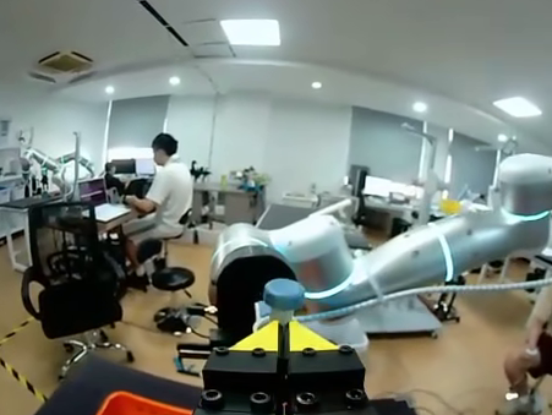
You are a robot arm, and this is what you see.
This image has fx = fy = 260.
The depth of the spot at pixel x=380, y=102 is 4.11 m.
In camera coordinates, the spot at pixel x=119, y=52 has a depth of 2.55 m.
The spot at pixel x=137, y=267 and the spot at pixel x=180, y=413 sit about 2.08 m from each other.
